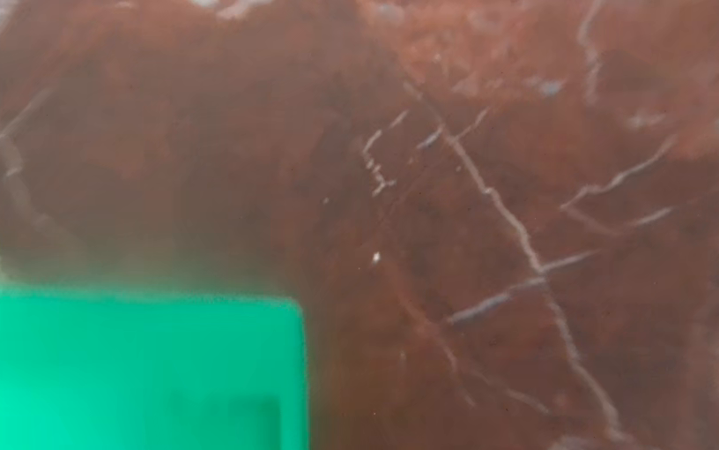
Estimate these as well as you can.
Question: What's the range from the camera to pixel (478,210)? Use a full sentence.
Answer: The estimated depth of pixel (478,210) from the camera is 13.2 centimetres.

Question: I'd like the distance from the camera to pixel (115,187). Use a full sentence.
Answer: Pixel (115,187) is at a depth of 13.3 centimetres.

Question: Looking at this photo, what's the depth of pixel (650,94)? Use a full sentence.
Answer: The depth at pixel (650,94) is 13.6 centimetres.

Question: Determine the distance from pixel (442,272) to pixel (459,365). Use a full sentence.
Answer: Pixel (442,272) and pixel (459,365) are 1.8 centimetres apart.

